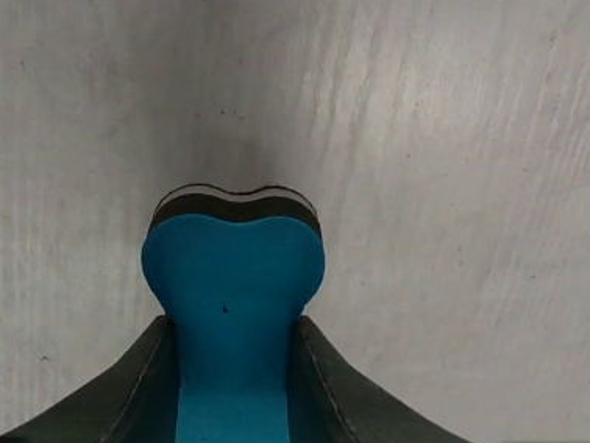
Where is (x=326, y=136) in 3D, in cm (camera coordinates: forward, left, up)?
(17.3, -0.9, 2.3)

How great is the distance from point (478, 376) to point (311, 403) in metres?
0.128

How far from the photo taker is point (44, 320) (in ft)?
0.597

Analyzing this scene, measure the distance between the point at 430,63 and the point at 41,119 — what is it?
106 millimetres

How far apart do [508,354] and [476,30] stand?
0.101 metres

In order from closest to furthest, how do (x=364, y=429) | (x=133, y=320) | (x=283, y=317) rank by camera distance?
(x=364, y=429)
(x=283, y=317)
(x=133, y=320)

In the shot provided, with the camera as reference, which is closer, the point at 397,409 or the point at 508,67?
the point at 397,409

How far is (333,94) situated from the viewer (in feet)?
0.554

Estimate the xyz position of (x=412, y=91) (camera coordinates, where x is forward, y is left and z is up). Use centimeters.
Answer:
(17.1, -3.2, 3.5)

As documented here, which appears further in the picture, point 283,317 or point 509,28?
point 509,28

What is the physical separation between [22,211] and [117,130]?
0.037 m

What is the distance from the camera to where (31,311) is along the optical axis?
0.180m

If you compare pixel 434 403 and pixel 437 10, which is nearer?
pixel 437 10

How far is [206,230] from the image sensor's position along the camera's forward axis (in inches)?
4.96

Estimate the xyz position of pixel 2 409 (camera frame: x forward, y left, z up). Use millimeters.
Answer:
(192, 98, -63)

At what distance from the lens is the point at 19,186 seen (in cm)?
16.7

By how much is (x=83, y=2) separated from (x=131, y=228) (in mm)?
62

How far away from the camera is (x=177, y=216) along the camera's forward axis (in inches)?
4.94

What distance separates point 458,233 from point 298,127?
58 mm

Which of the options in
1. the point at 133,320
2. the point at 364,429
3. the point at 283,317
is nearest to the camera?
the point at 364,429

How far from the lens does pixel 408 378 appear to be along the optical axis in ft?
0.656

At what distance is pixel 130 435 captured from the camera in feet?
0.248

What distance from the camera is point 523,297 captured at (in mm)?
194
